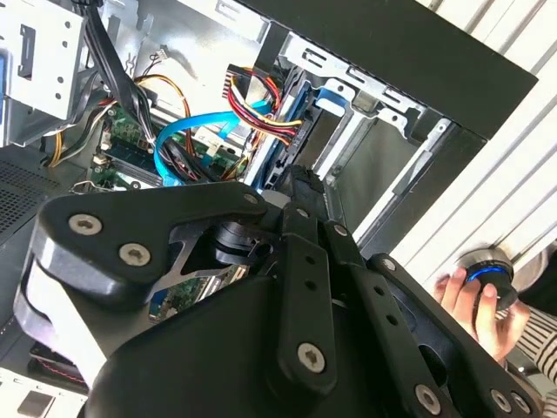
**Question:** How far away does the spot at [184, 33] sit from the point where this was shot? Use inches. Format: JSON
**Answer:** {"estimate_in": 12.7}

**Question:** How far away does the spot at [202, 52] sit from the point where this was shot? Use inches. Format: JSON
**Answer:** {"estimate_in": 13.1}

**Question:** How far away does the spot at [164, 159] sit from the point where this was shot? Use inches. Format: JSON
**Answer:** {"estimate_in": 12.4}

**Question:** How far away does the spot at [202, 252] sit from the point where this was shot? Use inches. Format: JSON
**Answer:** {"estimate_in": 4.2}

